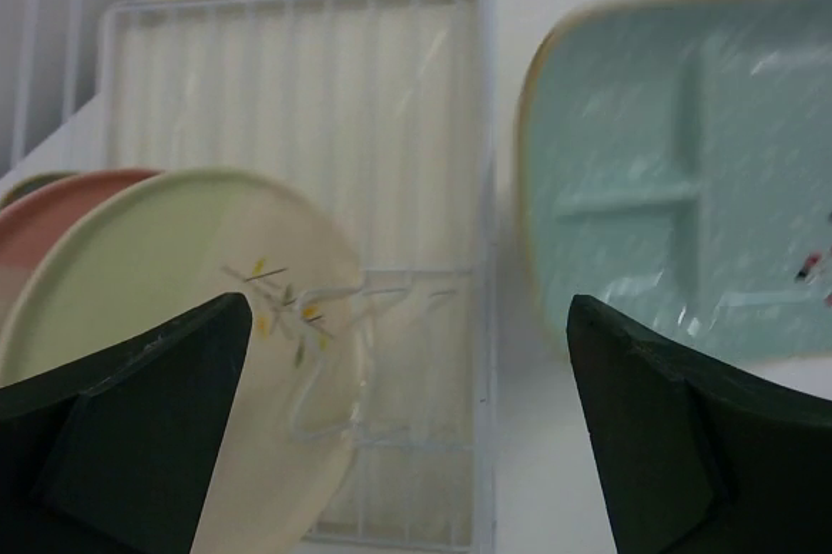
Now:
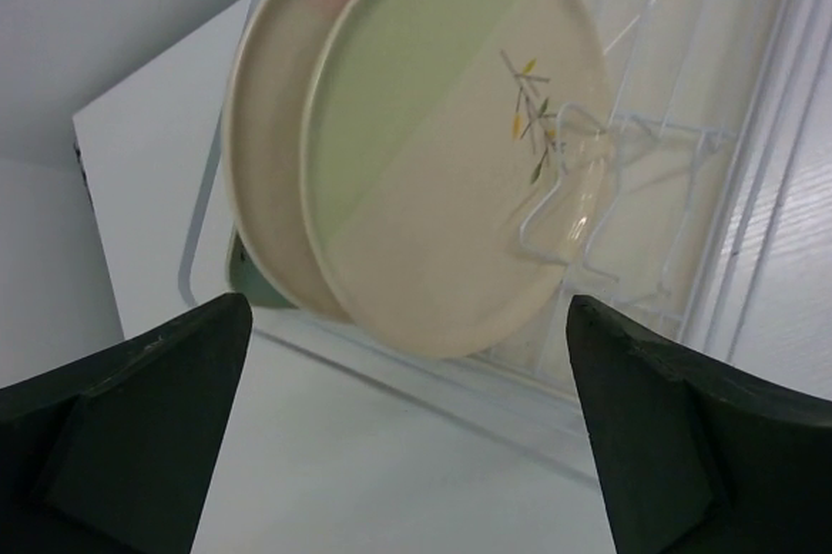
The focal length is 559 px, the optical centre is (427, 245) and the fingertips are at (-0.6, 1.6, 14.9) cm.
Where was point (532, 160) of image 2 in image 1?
[290, 346]
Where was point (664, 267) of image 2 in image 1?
[445, 403]
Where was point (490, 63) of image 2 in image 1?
[213, 281]
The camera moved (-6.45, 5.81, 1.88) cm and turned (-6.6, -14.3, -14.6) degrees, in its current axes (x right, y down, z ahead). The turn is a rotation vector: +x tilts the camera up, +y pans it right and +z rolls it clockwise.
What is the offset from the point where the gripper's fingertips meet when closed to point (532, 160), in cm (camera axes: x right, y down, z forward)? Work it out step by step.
Match in image 1: (290, 346)
Lens distortion: small
Corrected for the turn = (290, 346) rotated by (6.6, 14.3, 14.6) degrees = (420, 260)
Disparity in x = 420 - 532 = -112 px
Pixels from centre = 420 - 427 = -7 px
Depth = (focal length * move right - pixels from centre * move ahead) / disparity = (559 * (-6.45) - (-7) * 1.88) / (-112) = (-3605.55 - (-13.16)) / (-112) = -3592.39 / (-112) = 32.1 cm
Right of the camera = (x - centre x) * depth / focal length = (532 - 427) * 32.1 / 559 = 6.0 cm
Down from the camera = (y - centre y) * depth / focal length = (160 - 245) * 32.1 / 559 = -4.9 cm
From the fingertips = (right, down, depth) - fingertips = (6.0, -4.9, 32.1) - (-0.6, 1.6, 14.9) = (6.6, -6.5, 17.2) cm
Between the fingers? no
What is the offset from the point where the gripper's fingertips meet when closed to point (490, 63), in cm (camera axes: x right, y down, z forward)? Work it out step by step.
Match in image 1: (213, 281)
Lens distortion: small
Corrected for the turn = (213, 281) rotated by (6.6, 14.3, 14.6) degrees = (366, 182)
Disparity in x = 366 - 490 = -124 px
Pixels from centre = 366 - 427 = -61 px
Depth = (focal length * move right - pixels from centre * move ahead) / disparity = (559 * (-6.45) - (-61) * 1.88) / (-124) = (-3605.55 - (-114.68)) / (-124) = -3490.87 / (-124) = 28.2 cm
Right of the camera = (x - centre x) * depth / focal length = (490 - 427) * 28.2 / 559 = 3.2 cm
Down from the camera = (y - centre y) * depth / focal length = (63 - 245) * 28.2 / 559 = -9.2 cm
From the fingertips = (right, down, depth) - fingertips = (3.2, -9.2, 28.2) - (-0.6, 1.6, 14.9) = (3.8, -10.8, 13.3) cm
Between the fingers? no
